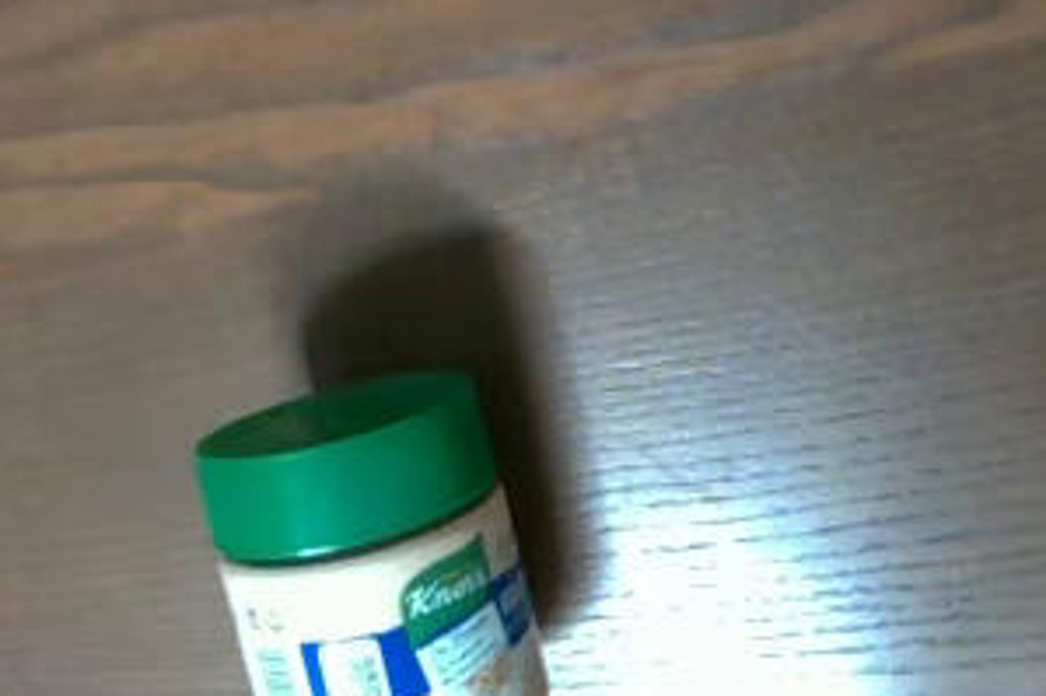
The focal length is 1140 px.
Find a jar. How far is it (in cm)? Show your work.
Position in the image: (362, 596)
Edges: (239, 632), (520, 559)
Size in pixels = sqrt((520 - 239)**2 + (632 - 559)**2) = 290 px
True size ~ 6.2 cm
Depth = focal length * true size / size in pixels = 1140 * 6.2 / 290 = 24.4 cm
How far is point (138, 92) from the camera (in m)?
0.29
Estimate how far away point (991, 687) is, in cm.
26.4
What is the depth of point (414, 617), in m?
0.23
